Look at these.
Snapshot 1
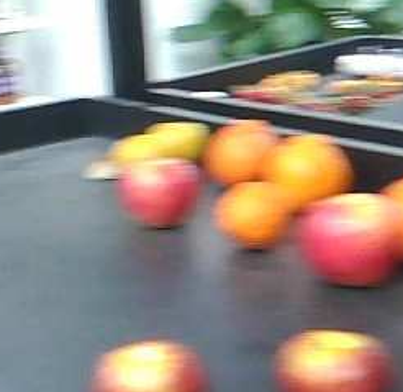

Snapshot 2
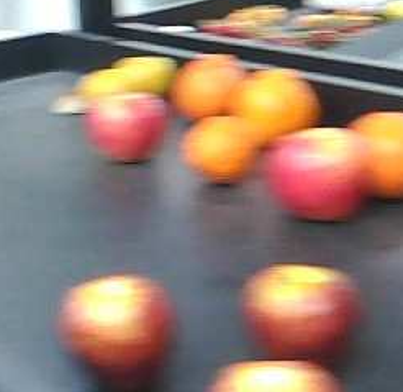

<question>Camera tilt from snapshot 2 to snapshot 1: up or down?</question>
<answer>up</answer>
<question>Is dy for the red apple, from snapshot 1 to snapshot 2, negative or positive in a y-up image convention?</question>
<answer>positive</answer>
